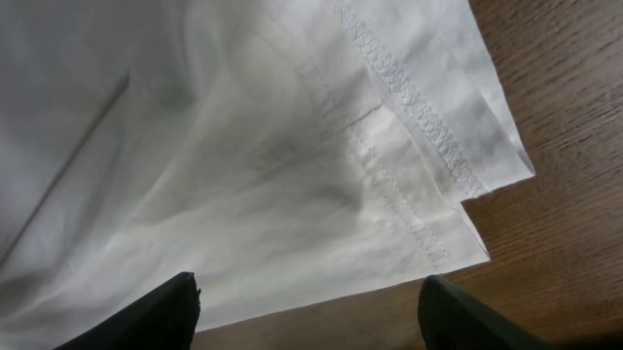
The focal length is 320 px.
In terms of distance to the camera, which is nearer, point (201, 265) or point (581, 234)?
point (581, 234)

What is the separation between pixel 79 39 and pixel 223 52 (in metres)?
0.059

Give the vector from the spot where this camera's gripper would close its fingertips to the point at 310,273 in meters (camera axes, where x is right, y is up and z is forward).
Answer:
(0.001, -0.016, 0.067)

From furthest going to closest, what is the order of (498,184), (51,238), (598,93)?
1. (51,238)
2. (498,184)
3. (598,93)

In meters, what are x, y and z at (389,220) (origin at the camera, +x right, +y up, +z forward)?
(0.034, -0.019, 0.132)

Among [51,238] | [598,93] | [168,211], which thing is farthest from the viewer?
[51,238]

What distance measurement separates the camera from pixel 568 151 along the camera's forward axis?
0.101m

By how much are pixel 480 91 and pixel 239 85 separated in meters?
0.080

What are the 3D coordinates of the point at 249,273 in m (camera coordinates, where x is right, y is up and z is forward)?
(-0.032, -0.055, 0.173)

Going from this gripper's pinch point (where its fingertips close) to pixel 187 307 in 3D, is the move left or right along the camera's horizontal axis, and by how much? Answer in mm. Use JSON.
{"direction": "left", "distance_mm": 34}

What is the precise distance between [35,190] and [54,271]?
0.080m

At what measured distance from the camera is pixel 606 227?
0.367 feet

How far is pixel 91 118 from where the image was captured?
0.456 feet

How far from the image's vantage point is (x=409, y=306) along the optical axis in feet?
0.520

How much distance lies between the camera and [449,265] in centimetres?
13.8

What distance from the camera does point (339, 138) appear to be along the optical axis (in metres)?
0.117

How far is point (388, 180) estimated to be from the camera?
122mm

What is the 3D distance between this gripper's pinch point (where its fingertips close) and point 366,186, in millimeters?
49

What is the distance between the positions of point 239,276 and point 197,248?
0.093 feet

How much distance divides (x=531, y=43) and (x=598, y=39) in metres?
0.016

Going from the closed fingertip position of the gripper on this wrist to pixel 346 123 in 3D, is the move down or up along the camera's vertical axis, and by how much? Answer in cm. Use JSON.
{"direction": "up", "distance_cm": 5.3}

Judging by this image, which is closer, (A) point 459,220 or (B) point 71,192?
(A) point 459,220

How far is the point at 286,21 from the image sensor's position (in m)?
0.099

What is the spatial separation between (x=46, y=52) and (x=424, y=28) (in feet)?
0.470

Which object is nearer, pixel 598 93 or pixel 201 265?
pixel 598 93

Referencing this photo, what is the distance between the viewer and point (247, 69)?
111 millimetres

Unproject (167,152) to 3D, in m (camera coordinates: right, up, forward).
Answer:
(-0.062, 0.010, 0.139)
